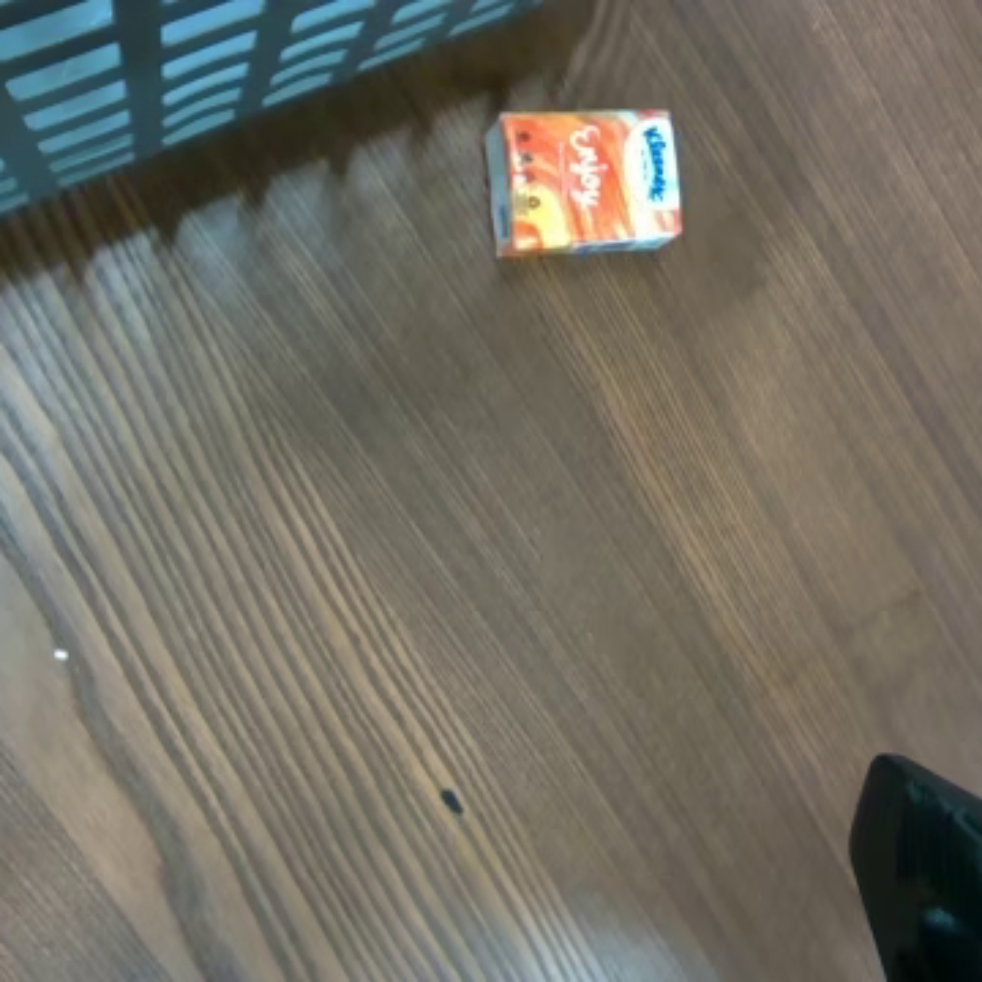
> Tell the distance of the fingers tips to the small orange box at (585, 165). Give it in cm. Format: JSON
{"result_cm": 30.6}
